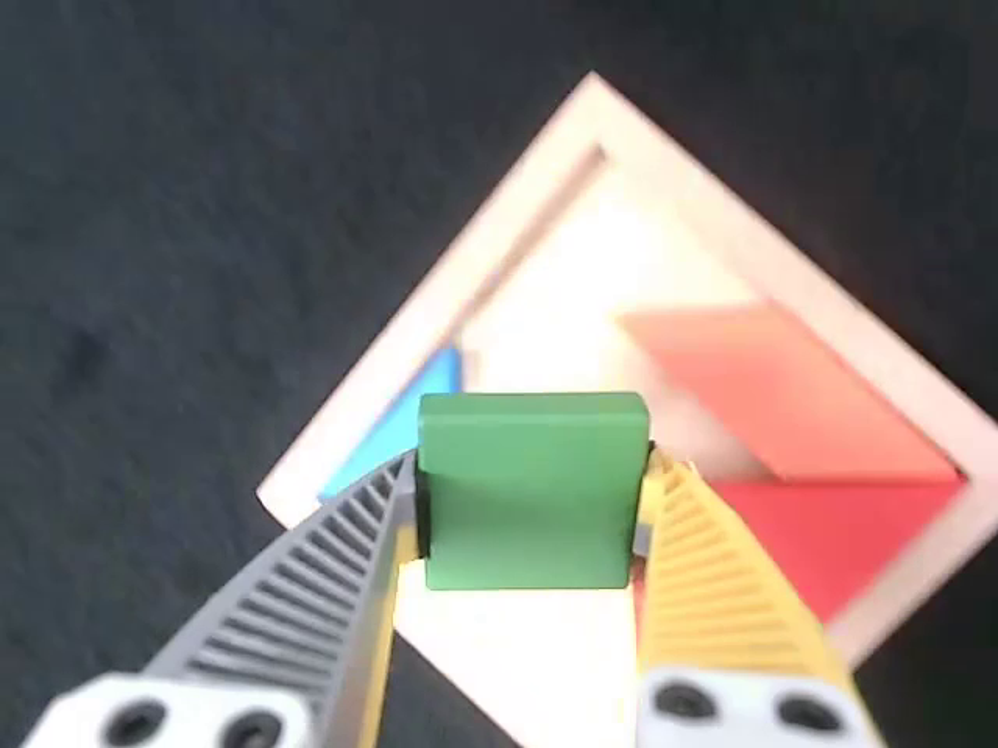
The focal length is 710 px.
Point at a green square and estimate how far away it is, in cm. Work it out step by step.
Pixel: (532, 474)
Edge pixels: (428, 490), (638, 490)
Apparent size = 638 − 428 = 210 px
True size ≈ 3.5 cm
Depth = focal length × true size / apparent size = 710 × 3.5 / 210 = 11.8 cm
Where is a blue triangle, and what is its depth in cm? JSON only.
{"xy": [393, 435], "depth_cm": 15.9}
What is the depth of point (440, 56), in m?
0.16
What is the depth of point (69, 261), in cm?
17.5
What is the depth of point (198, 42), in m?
0.16
